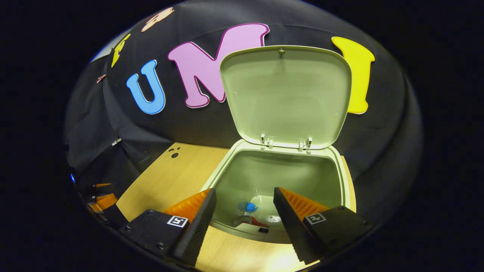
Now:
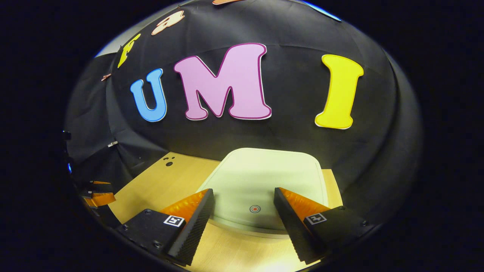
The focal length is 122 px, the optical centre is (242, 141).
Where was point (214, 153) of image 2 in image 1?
[220, 140]
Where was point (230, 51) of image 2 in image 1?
[228, 32]
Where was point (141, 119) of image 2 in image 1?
[142, 113]
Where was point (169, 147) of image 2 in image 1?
[174, 137]
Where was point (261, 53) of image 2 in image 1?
[264, 32]
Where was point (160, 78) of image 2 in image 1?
[154, 69]
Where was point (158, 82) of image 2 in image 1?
[153, 73]
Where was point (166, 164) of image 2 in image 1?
[172, 156]
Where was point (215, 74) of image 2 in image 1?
[213, 58]
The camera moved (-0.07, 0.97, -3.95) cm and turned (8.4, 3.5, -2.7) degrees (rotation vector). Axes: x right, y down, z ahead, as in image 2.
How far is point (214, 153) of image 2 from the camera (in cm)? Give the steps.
Same point in image 1: (220, 140)
Lens distortion: small
Without the rotation = (220, 140) rotated by (-8.4, -3.5, 2.7) degrees = (212, 157)
Disparity in y = 157 - 153 = 4 px, too small to triangulate
Estimated depth: about 65.3 cm
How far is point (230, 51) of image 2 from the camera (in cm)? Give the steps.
Same point in image 1: (228, 32)
Lens distortion: too large to triangulate
Estimated depth: about 28.1 cm
